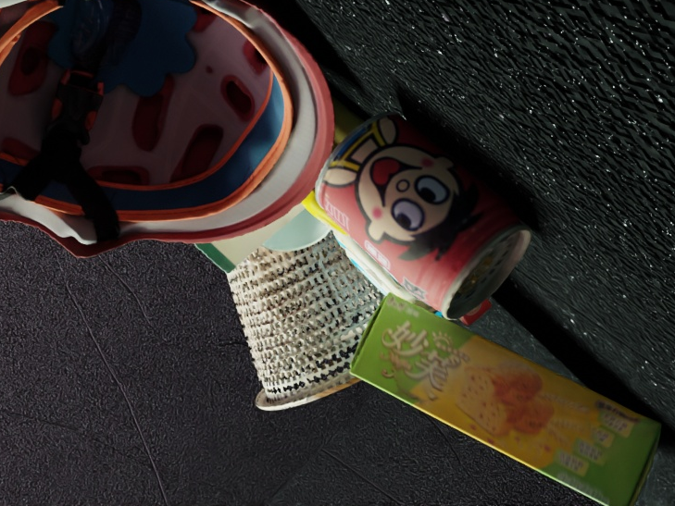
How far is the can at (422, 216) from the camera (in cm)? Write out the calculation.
Edge pixels: (343, 140), (498, 288)
Actual size: about 10.9 cm
Apparent size = sqrt((498 - 343)^2 + (288 - 140)^2) = 214 px
Focal length: about 850 px
Depth = focal length * actual size / apparent size = 850 * 10.9 / 214 = 43.3 cm
